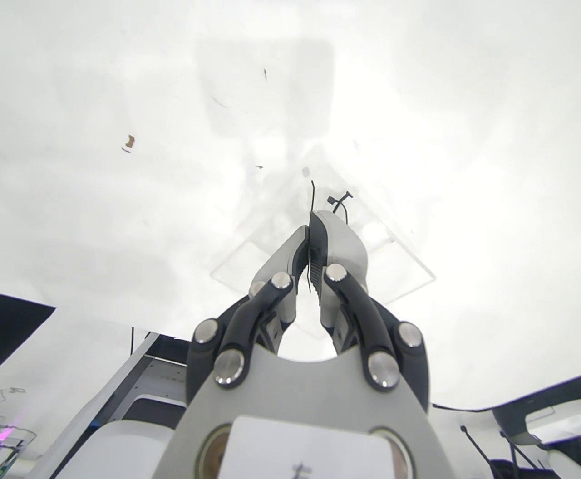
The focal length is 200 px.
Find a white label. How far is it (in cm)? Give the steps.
Position in the image: (263, 448)
Opposite edges: (226, 447), (390, 447)
Apparent span = 390 − 226 = 164 px
Physical span ≈ 3.6 cm
Depth = focal length × physical span / apparent span = 200 × 3.6 / 164 = 4.4 cm
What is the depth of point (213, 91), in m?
0.104
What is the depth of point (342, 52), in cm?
9.4
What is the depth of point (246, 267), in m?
0.169
